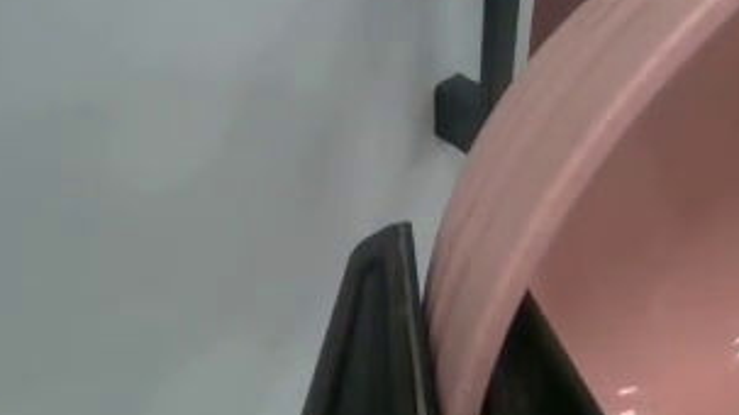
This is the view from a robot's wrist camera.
please estimate depth for the surface at (x=669, y=250)
Answer in cm. Just the number. 14.3
please estimate depth for the surface at (x=130, y=316)
Answer in cm. Just the number. 20.9
please estimate depth for the surface at (x=98, y=76)
Answer in cm. Just the number. 16.3
please estimate depth for the surface at (x=103, y=145)
Answer in cm. Just the number. 17.3
please estimate depth for the surface at (x=332, y=191)
Answer in cm. Just the number. 23.7
